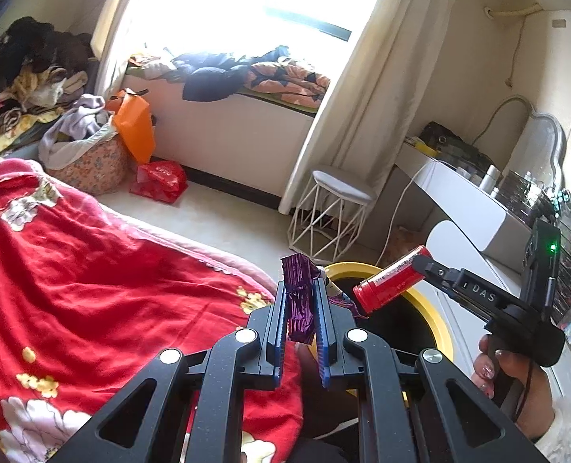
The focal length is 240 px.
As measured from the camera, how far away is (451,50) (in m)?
0.89

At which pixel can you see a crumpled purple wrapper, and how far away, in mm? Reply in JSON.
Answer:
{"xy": [298, 303], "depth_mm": 109}

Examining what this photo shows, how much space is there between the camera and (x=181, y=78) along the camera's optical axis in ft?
4.00

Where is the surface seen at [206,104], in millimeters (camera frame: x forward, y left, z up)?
(1303, 497, 783)

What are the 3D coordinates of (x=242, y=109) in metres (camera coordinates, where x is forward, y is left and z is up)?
(1.312, 0.265, 0.725)

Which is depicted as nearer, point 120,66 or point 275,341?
point 275,341

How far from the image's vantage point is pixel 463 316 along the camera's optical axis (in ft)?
1.65

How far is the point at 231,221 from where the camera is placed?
1.38 meters

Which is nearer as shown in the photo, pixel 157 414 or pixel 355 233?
pixel 157 414

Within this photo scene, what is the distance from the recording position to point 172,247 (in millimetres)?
323

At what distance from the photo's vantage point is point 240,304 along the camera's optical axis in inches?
11.94

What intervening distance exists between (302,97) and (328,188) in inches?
23.38

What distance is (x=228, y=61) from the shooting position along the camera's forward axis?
1.17 meters

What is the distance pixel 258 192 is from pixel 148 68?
1203 millimetres

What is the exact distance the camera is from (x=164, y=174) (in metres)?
1.32

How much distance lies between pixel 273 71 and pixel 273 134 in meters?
0.39

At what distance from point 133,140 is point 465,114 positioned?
204.4cm

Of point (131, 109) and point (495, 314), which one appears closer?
point (495, 314)

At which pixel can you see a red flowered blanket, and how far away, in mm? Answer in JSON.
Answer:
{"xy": [99, 280], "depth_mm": 242}
